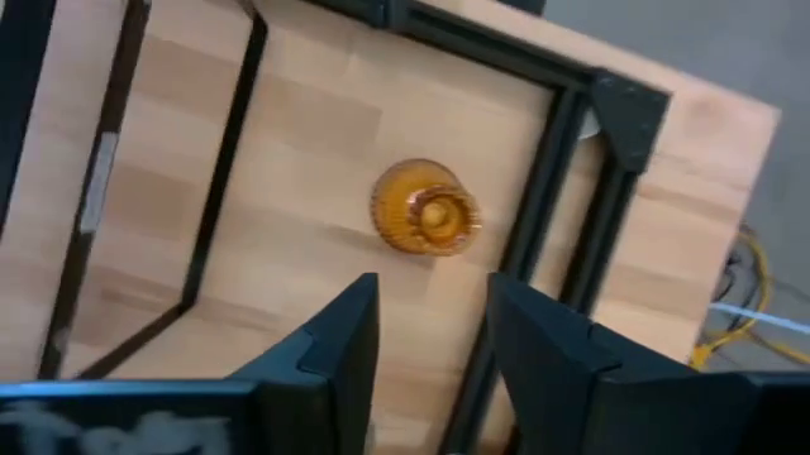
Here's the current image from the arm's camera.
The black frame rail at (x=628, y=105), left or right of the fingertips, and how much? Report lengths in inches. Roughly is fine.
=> Right 6 inches
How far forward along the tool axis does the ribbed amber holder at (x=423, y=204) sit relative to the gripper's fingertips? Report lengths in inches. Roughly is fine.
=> 5 inches
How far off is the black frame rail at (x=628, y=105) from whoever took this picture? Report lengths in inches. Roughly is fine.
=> 11 inches
